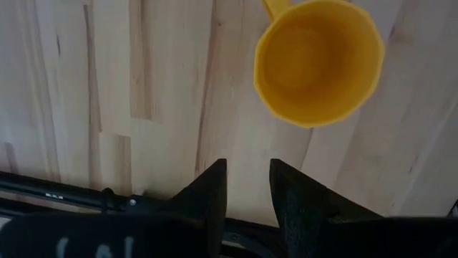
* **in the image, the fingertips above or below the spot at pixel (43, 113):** below
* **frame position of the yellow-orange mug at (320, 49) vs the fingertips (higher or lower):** higher
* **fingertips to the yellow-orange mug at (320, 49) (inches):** 3.3 right, 2.1 up, 6.3 forward
